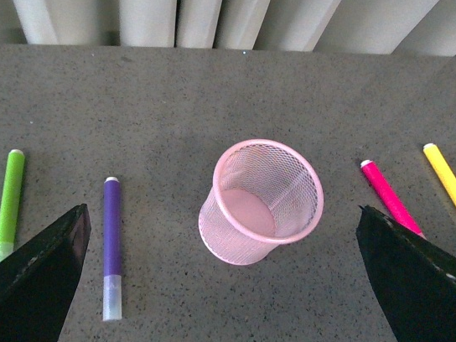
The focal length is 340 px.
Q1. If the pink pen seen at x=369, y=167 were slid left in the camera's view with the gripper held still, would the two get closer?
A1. yes

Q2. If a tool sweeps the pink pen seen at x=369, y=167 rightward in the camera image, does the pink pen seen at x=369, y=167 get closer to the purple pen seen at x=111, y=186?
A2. no

